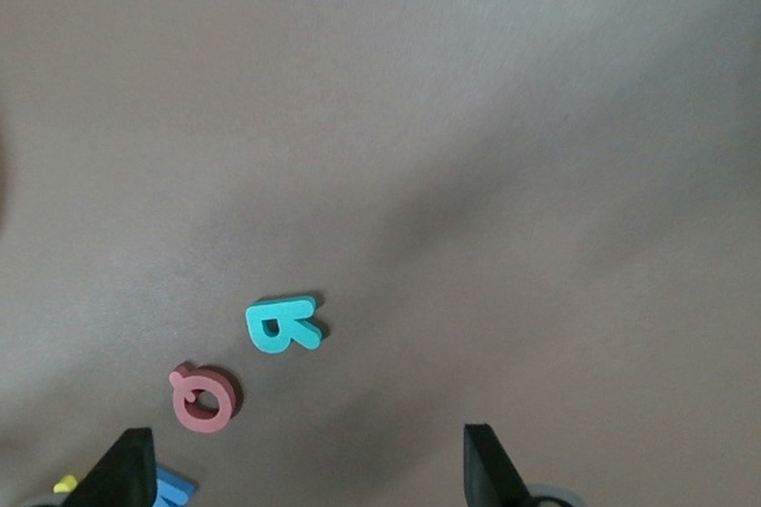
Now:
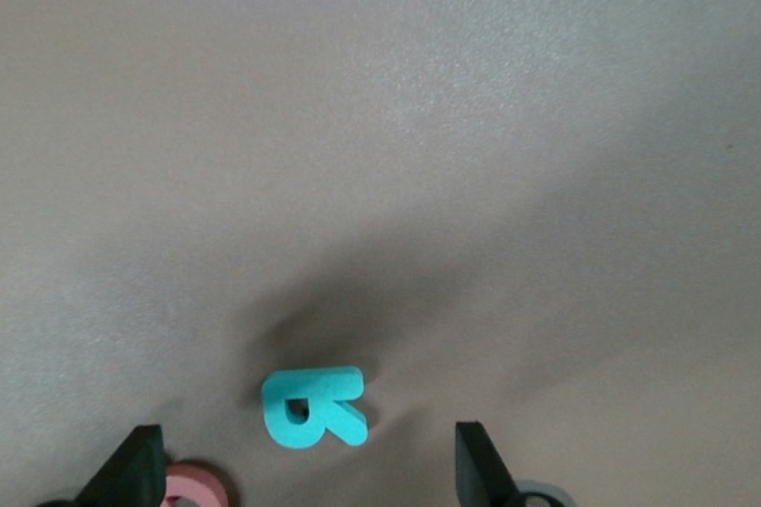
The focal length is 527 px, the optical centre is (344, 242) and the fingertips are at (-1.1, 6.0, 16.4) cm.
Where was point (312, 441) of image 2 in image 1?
[283, 348]
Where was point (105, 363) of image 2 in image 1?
[143, 304]
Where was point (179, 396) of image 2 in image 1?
[194, 323]
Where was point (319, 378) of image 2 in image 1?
[283, 304]
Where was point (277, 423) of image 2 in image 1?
[258, 337]
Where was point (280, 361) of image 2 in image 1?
[259, 293]
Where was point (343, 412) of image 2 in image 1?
[302, 327]
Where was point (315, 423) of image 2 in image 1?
[284, 335]
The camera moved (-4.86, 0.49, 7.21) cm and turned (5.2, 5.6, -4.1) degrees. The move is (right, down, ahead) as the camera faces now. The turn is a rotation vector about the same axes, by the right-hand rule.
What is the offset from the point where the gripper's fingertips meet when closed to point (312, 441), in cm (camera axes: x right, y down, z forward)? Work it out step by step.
Match in image 1: (283, 348)
Lens distortion: small
With the camera's turn undone = (283, 348) rotated by (-5.2, -5.6, 4.1) degrees = (218, 394)
Disparity in x = 218 - 312 = -94 px
Pixels from centre = 218 - 344 = -126 px
Depth = (focal length * move right - pixels from centre * move ahead) / disparity = (527 * (-4.86) - (-126) * 7.21) / (-94) = (-2561.22 - (-908.46)) / (-94) = -1652.76 / (-94) = 17.6 cm
Right of the camera = (x - centre x) * depth / focal length = (312 - 344) * 17.6 / 527 = -1.1 cm
Down from the camera = (y - centre y) * depth / focal length = (441 - 242) * 17.6 / 527 = 6.6 cm
Offset = (right, down, depth) - fingertips = (-1.1, 6.6, 17.6) - (-1.1, 6.0, 16.4) = (0.0, 0.6, 1.2) cm
Between the fingers? maybe
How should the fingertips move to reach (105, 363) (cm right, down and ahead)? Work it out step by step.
Match in image 1: (143, 304)
Lens distortion: small
With the camera's turn undone = (143, 304) rotated by (-5.2, -5.6, 4.1) degrees = (72, 340)
Disparity in x = 72 - 105 = -33 px
Pixels from centre = 72 - 344 = -272 px
Depth = (focal length * move right - pixels from centre * move ahead) / disparity = (527 * (-4.86) - (-272) * 7.21) / (-33) = (-2561.22 - (-1961.12)) / (-33) = -600.1 / (-33) = 18.2 cm
Right of the camera = (x - centre x) * depth / focal length = (105 - 344) * 18.2 / 527 = -8.3 cm
Down from the camera = (y - centre y) * depth / focal length = (363 - 242) * 18.2 / 527 = 4.2 cm
Offset = (right, down, depth) - fingertips = (-8.3, 4.2, 18.2) - (-1.1, 6.0, 16.4) = (-7.2, -1.8, 1.8) cm
Between the fingers? no
